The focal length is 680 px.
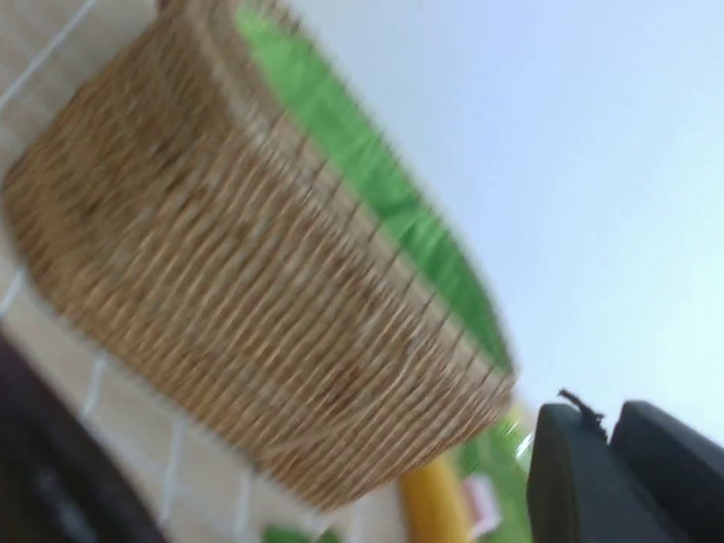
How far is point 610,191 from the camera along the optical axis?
0.833m

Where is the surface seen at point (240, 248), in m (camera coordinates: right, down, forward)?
(-0.048, -0.009, 0.264)

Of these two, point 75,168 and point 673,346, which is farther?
point 673,346

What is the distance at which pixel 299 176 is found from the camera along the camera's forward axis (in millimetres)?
261

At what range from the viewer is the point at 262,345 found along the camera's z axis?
29.3 cm

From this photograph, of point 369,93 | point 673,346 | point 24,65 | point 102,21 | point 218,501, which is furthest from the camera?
point 673,346

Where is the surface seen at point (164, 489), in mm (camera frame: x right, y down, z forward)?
(-89, 98, 303)

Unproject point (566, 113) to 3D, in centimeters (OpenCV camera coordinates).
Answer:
(22.9, -17.8, 78.2)

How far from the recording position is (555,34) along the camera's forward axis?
735 mm

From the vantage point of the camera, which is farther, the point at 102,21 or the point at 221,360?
the point at 102,21

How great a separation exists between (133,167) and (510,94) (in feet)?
1.913

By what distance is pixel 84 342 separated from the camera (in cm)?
30.5

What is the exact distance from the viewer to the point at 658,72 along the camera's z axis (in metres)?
0.752

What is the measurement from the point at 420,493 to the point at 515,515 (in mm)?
170

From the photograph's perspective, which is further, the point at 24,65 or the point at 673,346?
the point at 673,346

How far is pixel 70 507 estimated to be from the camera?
198 millimetres

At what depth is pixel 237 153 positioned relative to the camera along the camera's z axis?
0.252m

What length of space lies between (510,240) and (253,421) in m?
0.606

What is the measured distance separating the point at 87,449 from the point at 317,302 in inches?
4.19

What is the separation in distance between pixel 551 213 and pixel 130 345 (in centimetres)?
65.4

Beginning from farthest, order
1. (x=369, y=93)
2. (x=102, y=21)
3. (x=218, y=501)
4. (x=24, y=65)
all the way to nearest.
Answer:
(x=369, y=93) → (x=102, y=21) → (x=24, y=65) → (x=218, y=501)

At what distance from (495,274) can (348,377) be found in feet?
2.018

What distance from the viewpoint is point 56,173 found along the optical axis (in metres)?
0.297
